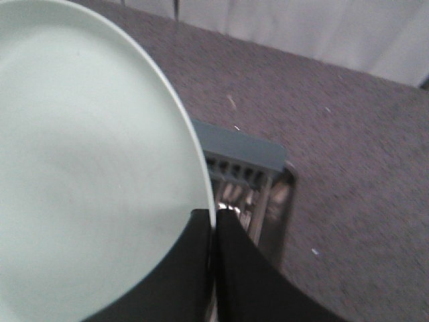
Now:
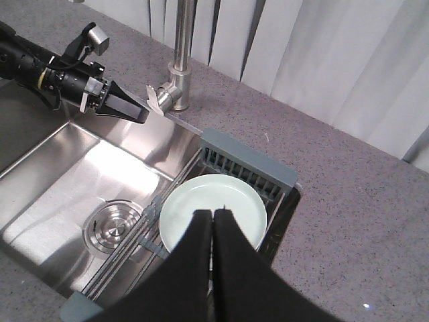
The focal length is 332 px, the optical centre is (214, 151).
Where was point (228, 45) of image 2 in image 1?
out of view
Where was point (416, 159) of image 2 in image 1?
out of view
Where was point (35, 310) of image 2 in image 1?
out of view
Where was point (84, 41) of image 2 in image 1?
moved
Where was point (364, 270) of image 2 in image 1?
[404, 275]
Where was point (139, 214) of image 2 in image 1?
hidden
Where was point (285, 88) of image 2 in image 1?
[244, 18]
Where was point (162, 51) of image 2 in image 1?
out of view
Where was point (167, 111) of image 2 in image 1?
hidden
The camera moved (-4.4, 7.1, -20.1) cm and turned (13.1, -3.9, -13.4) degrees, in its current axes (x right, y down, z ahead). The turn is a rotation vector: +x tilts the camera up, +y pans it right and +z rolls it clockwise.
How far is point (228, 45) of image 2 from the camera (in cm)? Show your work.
In image 1: out of view, so can't triangulate
Depth by eye ≈ 67.6 cm
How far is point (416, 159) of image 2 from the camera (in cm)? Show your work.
In image 1: out of view, so can't triangulate
Depth by eye ≈ 63.3 cm
